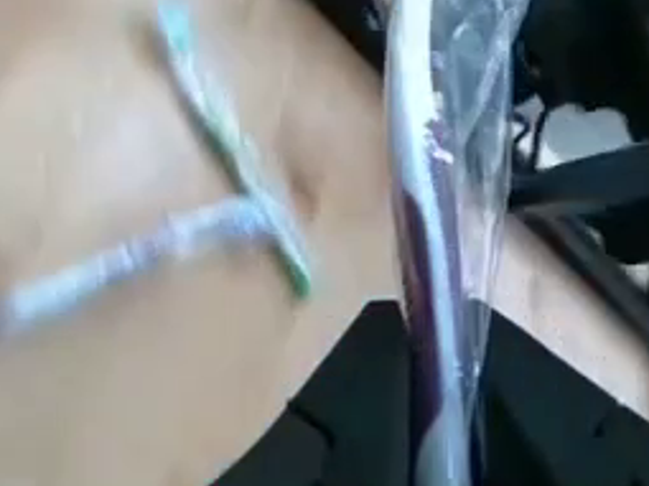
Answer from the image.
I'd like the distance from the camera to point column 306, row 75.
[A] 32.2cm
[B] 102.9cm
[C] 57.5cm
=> C
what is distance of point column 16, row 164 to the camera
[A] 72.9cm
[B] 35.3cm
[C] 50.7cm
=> B
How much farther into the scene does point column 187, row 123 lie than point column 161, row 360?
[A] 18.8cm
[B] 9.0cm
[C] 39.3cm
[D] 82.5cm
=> B
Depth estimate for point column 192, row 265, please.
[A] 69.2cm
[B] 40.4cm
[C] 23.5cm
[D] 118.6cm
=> B
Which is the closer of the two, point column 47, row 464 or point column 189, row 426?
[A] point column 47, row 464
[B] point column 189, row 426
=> A
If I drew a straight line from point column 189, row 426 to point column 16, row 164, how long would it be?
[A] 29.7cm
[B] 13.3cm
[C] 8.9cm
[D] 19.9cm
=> B
